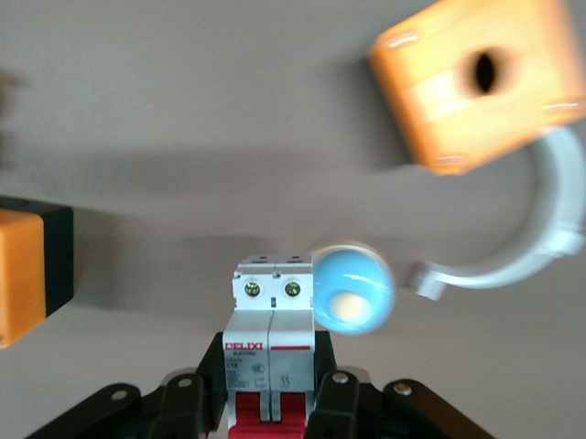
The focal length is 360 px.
the circuit breaker at pixel (270, 312) depth - 0.155 m.
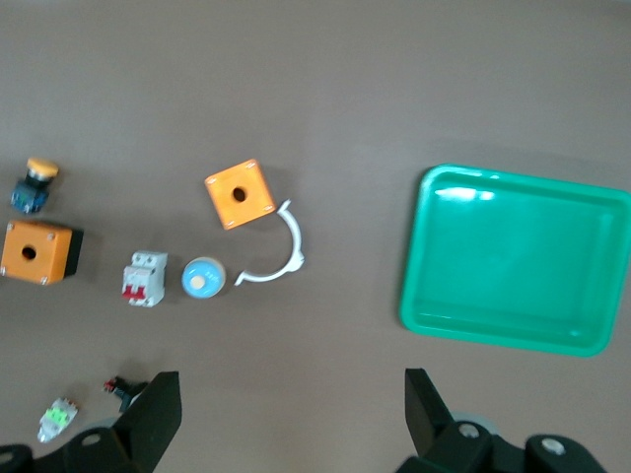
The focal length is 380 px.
the breaker at pixel (144, 280) depth - 0.543 m.
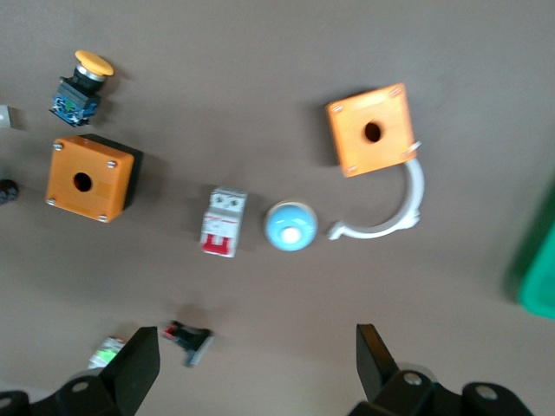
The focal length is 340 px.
pixel (303, 303) depth - 0.475 m.
